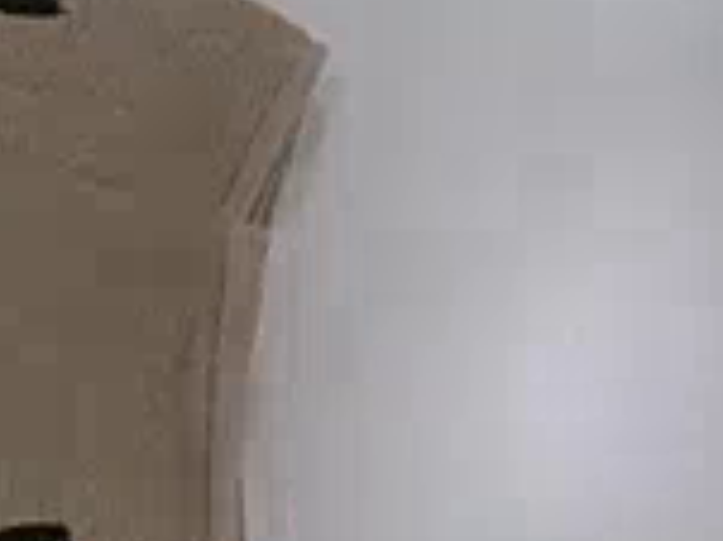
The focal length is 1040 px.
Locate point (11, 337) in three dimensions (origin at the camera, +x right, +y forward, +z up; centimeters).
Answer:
(-9.0, 28.2, -1.7)

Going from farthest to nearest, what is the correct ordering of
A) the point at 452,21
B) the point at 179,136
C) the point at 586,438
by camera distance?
the point at 452,21 > the point at 586,438 > the point at 179,136

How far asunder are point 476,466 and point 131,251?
0.472ft

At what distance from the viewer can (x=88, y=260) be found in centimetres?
30.1

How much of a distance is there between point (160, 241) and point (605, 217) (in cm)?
22.1

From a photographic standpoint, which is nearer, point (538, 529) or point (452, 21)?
point (538, 529)

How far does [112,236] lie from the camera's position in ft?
1.00

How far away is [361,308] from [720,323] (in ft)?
0.61

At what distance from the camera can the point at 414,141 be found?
16.58 inches

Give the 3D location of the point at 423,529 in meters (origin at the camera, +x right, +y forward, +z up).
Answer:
(0.022, 0.349, -0.087)

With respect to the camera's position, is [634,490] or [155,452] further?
[634,490]

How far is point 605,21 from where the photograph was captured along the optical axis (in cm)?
51.9

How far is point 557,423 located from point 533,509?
1.49 inches

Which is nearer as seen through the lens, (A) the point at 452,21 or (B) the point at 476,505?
(B) the point at 476,505

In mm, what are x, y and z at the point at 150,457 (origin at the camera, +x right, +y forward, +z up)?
(-56, 291, -51)

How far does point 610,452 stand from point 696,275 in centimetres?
11.3

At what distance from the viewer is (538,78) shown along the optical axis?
0.47 meters

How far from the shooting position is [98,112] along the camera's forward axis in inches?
13.31

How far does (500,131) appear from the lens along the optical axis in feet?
1.47

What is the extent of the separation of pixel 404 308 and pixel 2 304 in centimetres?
14.8

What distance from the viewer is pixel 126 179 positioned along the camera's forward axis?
33.2 centimetres

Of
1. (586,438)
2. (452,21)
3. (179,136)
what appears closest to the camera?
(179,136)

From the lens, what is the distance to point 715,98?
537 millimetres
